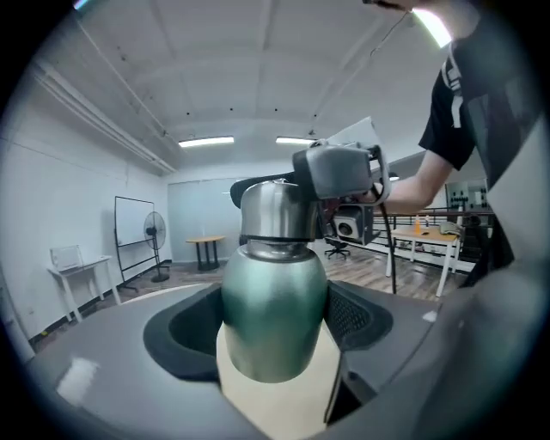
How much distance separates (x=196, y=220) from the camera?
3.29 meters

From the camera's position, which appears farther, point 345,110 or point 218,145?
point 218,145

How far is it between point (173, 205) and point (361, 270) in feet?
15.88

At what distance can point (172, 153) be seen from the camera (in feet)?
9.94

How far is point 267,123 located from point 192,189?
2.66 metres

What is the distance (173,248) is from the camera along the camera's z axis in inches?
123.59

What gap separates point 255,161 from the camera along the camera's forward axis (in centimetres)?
364.4

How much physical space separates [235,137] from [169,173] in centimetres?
222.4

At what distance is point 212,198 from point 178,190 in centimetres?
108.2

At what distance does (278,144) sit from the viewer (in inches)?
148.73

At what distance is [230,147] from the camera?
137.01 inches

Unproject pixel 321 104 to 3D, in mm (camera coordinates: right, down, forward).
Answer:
(1107, -2700, 2354)

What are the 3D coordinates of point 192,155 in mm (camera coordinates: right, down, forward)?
(-2410, -1872, 3241)

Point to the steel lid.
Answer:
(277, 210)

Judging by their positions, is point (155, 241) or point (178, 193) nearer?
point (155, 241)

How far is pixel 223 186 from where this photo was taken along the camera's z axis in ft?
11.32

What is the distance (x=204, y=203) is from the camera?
333.3 cm
